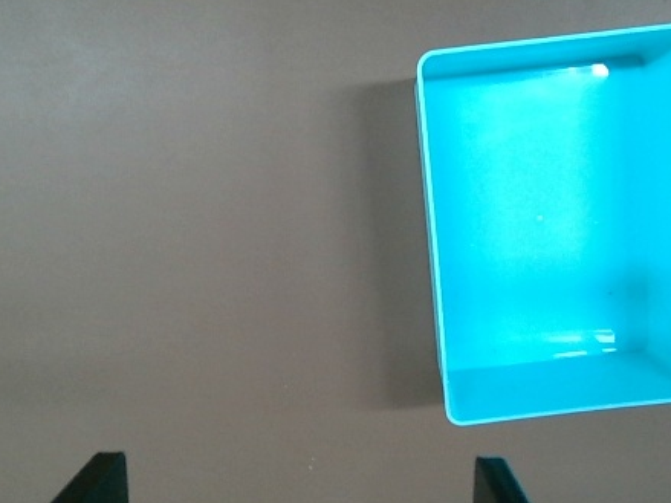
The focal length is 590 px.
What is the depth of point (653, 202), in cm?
58.0
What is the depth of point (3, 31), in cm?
56.2
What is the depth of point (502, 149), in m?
0.584
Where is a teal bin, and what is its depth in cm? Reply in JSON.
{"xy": [572, 222], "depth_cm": 59.8}
